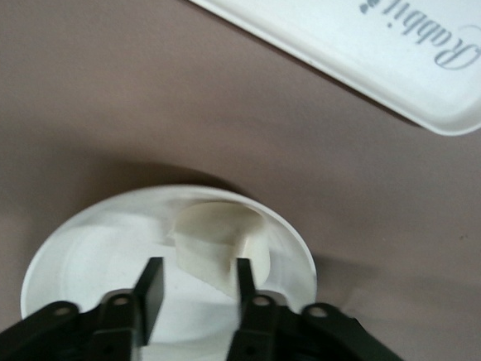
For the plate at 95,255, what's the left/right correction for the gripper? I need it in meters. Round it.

0.07 meters left.

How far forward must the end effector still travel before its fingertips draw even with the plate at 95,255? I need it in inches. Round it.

2 inches.

